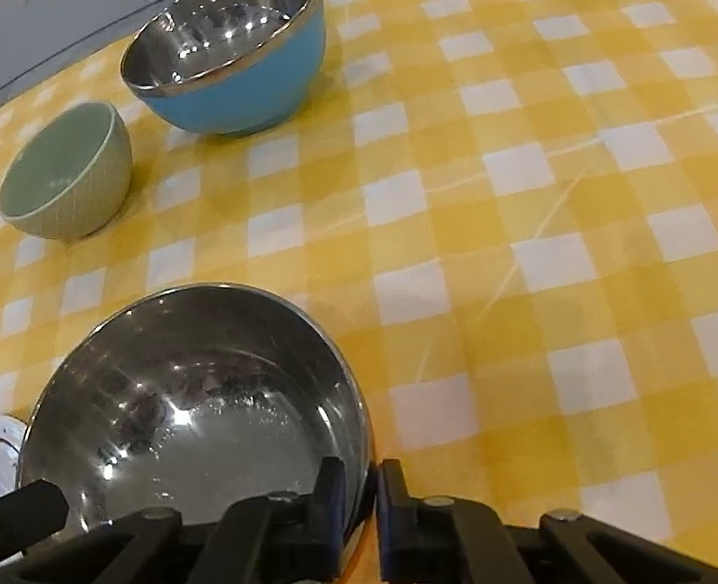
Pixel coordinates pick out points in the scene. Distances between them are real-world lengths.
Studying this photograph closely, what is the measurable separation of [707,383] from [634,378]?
32mm

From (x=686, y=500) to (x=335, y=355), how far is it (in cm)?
14.1

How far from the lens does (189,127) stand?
1.052 feet

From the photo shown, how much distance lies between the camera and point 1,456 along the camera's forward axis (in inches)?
9.98

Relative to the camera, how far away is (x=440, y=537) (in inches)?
3.57

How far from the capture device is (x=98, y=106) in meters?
0.334

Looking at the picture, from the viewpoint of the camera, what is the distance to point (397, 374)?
237 mm

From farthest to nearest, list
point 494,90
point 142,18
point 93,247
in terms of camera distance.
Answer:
1. point 142,18
2. point 93,247
3. point 494,90

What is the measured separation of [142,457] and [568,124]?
25.6 centimetres

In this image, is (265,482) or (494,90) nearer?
(265,482)

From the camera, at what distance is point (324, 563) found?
0.291 ft

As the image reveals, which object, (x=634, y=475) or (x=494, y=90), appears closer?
(x=634, y=475)

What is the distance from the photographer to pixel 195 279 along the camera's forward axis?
29.8cm

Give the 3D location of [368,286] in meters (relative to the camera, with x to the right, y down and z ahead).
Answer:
(0.004, -0.003, 0.264)

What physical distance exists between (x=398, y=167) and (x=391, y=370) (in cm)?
11.5

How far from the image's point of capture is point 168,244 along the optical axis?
1.046 ft

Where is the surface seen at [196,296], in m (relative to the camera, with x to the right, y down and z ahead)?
(-0.050, 0.001, 0.174)

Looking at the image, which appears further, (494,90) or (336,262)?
(494,90)

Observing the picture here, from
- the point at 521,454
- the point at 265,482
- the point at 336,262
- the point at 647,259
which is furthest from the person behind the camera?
the point at 336,262

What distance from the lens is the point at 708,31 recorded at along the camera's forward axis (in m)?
0.297

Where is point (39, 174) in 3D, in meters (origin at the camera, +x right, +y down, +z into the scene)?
(-0.219, -0.085, 0.348)

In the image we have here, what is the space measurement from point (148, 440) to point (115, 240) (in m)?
0.190

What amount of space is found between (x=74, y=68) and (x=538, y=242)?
0.500 m
